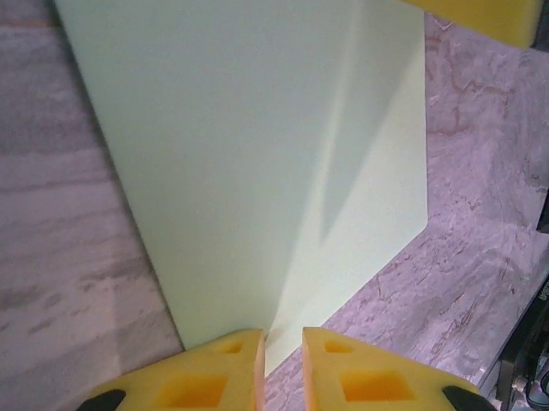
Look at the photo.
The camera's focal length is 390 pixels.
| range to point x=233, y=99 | 7.4 cm |
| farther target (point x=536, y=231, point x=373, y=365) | Point x=536, y=231 |
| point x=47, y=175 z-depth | 5.5 cm |
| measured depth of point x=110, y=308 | 6.7 cm |
